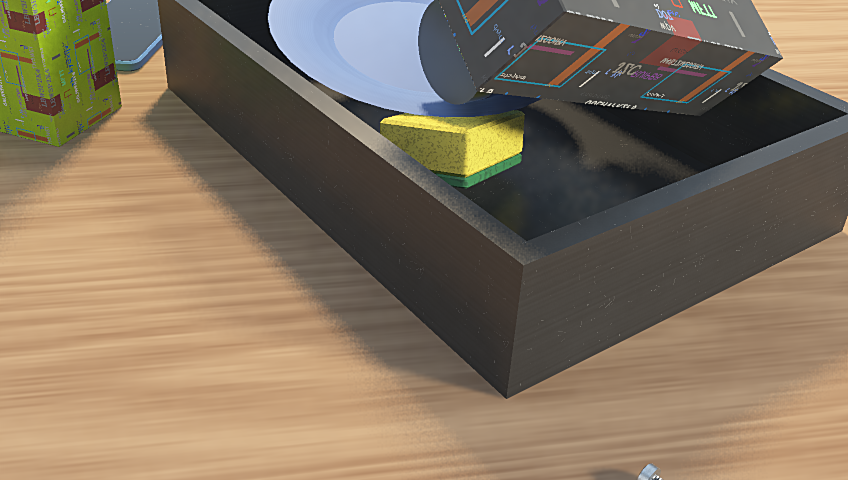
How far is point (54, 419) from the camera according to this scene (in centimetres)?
40.4

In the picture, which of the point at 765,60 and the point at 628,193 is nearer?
the point at 765,60

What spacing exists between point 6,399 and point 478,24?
0.27 m

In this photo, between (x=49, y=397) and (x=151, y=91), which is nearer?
(x=49, y=397)

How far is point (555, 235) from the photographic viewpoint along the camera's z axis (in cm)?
40.4

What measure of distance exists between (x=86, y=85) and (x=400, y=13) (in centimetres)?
21.4

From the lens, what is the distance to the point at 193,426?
0.40m

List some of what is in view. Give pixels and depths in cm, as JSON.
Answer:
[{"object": "sponge", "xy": [459, 144], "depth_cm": 50.9}]

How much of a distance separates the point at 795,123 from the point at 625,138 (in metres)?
0.12

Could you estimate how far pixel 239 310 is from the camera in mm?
470

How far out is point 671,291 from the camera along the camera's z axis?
469 millimetres

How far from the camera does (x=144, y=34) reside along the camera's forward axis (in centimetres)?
73.3

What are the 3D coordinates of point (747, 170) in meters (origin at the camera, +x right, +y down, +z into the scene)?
(0.158, -0.034, 0.459)

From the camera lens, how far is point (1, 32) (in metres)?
0.56

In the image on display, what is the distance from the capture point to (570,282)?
411mm

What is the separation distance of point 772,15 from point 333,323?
0.59 meters

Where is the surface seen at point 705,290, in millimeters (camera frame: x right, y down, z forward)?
(147, 26, 490)
